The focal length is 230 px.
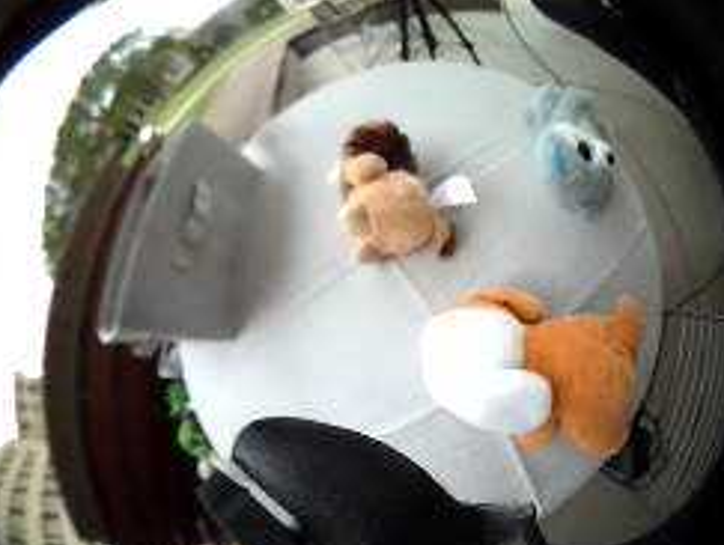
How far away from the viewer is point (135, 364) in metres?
0.643

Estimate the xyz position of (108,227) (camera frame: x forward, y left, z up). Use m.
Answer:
(0.700, 1.240, 0.264)

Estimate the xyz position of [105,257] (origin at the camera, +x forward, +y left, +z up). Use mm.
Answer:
(659, 1190, 101)

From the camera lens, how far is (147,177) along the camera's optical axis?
33.7 cm

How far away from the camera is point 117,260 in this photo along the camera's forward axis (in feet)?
0.888

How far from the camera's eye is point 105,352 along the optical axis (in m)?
0.542

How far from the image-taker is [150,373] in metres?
0.688

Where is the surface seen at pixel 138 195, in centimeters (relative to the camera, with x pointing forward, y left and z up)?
(31.8, 44.4, 17.5)

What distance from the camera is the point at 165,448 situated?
0.590 meters

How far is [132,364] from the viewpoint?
631 millimetres

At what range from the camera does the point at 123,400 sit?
0.532 metres

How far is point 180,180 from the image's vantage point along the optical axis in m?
0.229
